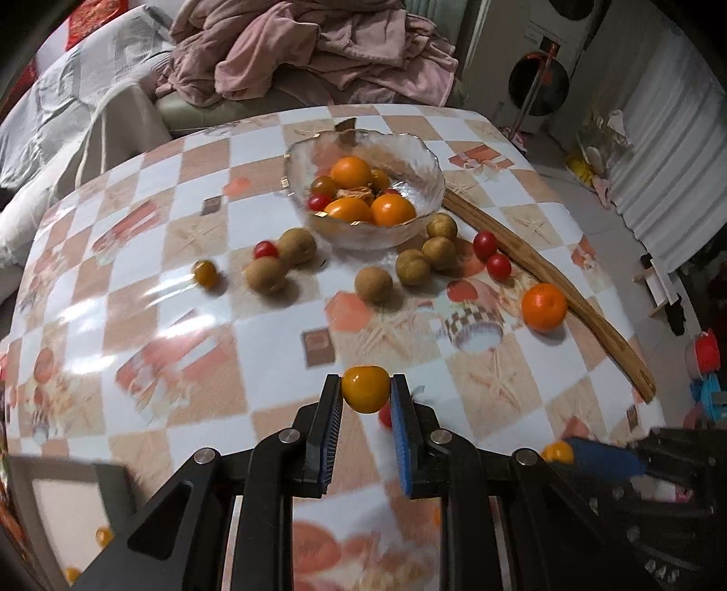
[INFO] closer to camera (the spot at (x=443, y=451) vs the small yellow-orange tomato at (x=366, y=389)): The spot at (x=443, y=451).
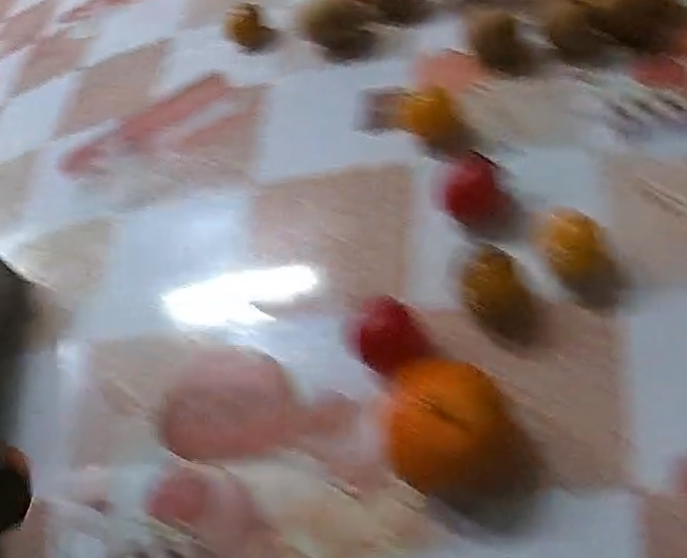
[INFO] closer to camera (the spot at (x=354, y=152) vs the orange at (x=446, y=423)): The orange at (x=446, y=423).
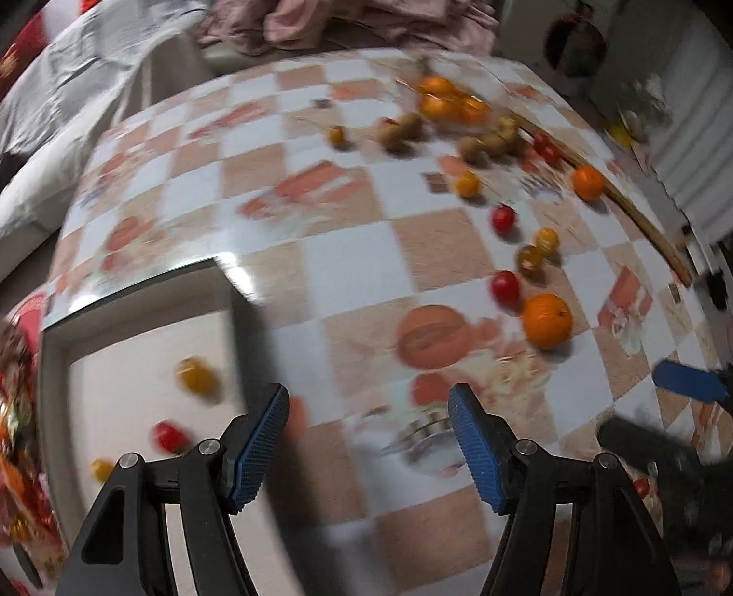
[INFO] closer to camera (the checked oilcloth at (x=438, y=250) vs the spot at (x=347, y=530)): The spot at (x=347, y=530).
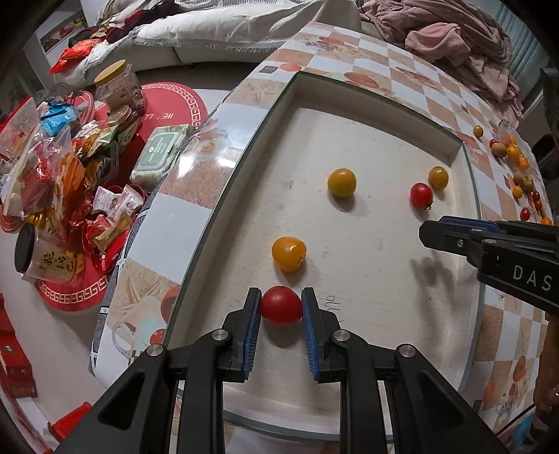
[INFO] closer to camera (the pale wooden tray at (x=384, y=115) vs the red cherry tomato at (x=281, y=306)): The red cherry tomato.
